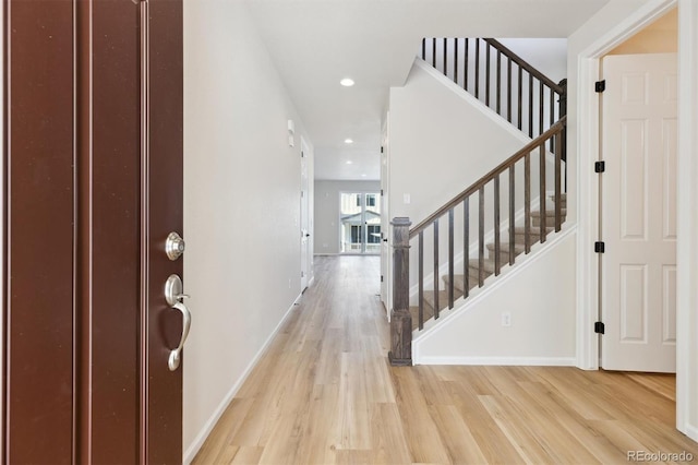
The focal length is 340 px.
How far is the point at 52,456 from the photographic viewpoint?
54 centimetres

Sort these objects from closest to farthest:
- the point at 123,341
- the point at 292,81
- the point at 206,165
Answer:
the point at 123,341 → the point at 206,165 → the point at 292,81

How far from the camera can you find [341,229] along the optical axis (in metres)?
12.1

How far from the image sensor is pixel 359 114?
15.6 ft

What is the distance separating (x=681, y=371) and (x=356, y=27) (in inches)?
116

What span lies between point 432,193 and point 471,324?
1.56m

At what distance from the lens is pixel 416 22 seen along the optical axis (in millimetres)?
2494

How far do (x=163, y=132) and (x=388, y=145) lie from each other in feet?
10.6

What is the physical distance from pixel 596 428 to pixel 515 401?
407mm

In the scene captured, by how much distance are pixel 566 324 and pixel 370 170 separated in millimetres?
7783

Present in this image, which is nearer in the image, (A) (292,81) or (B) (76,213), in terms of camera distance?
(B) (76,213)

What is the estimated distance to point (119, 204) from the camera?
68cm

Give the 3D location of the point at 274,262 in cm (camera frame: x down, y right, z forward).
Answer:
(28, -71, 323)

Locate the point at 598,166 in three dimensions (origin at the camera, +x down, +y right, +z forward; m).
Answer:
(-0.49, 1.86, 2.55)

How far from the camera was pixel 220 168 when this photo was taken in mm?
1894

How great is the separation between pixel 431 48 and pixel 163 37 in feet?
14.1

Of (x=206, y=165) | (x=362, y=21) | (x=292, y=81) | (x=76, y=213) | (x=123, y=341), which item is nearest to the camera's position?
(x=76, y=213)

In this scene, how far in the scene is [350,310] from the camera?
4406mm

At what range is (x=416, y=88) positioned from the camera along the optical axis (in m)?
3.73

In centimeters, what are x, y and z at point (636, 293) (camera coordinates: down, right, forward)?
(44, 209, 248)

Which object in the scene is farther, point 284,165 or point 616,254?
point 284,165

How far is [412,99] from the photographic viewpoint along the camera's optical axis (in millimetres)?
3730

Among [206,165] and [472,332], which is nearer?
[206,165]
